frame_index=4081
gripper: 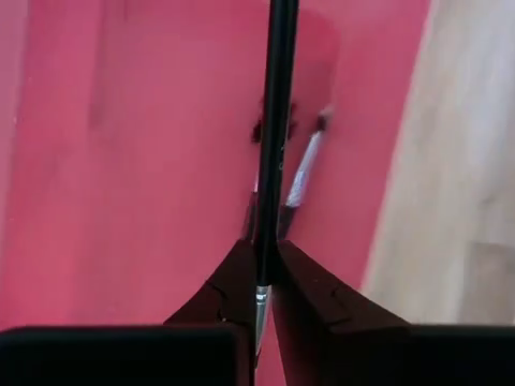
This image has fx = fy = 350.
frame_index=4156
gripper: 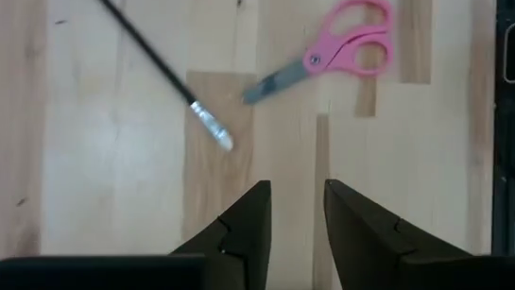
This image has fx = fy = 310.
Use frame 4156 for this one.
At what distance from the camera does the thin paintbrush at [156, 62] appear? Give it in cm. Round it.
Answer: 20
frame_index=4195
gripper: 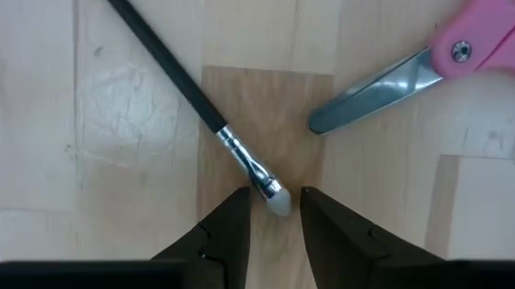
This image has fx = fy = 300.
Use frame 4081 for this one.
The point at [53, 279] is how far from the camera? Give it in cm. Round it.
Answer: 19
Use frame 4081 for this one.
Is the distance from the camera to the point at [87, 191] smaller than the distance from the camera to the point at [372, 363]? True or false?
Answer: false
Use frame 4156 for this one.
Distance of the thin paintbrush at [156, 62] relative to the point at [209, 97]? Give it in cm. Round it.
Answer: 4
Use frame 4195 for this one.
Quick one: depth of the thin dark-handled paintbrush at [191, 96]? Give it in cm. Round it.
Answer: 10
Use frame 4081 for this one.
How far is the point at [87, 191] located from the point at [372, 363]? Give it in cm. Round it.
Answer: 18
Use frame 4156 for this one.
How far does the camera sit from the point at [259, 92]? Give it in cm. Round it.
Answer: 21
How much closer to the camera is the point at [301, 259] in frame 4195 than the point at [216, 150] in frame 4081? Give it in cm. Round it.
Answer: 7
